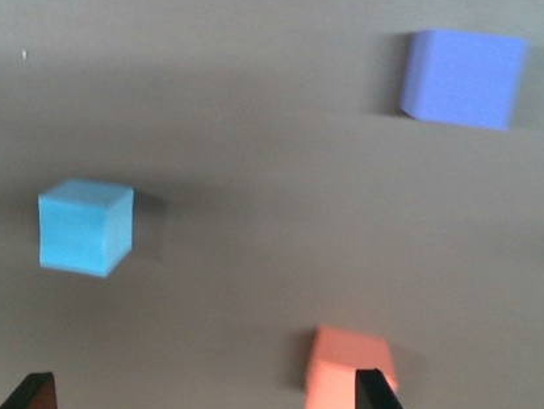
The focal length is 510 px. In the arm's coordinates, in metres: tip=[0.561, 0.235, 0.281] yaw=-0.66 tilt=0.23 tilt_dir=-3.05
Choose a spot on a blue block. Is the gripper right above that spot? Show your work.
Blue block: at (86, 228)
Going straight down, the gripper lands at: (279, 176)
Error right in the image: about -0.149 m
Error up in the image: about -0.030 m
Image right, in the arm's axes = (cos(yaw), sin(yaw)) = (cos(-0.66), sin(-0.66)) = (0.790, -0.613)
Image up, in the arm's axes = (-sin(yaw), cos(yaw)) = (0.613, 0.790)
Move = error right * image right + error up * image up = -0.149 * (0.790, -0.613) + (-0.030) * (0.613, 0.790) = (-0.136, 0.068) m
New position = tip + move = (0.561, 0.235) + (-0.136, 0.068) = (0.425, 0.303) m
Length of the move = sqrt((-0.136)^2 + 0.068^2) = 0.152 m
Lined up (within 0.02 m)? 0.152 >= 0.02, so no
